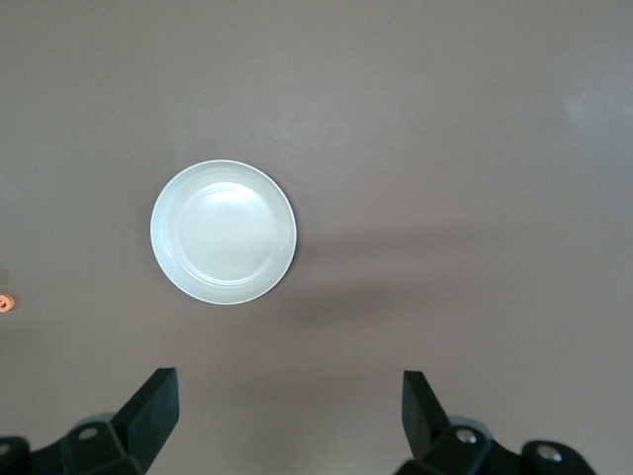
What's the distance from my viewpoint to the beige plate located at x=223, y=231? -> The depth is 0.537 meters.
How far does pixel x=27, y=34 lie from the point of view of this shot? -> Depth: 0.502 meters.
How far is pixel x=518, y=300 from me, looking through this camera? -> It's roughly 0.553 meters from the lens.
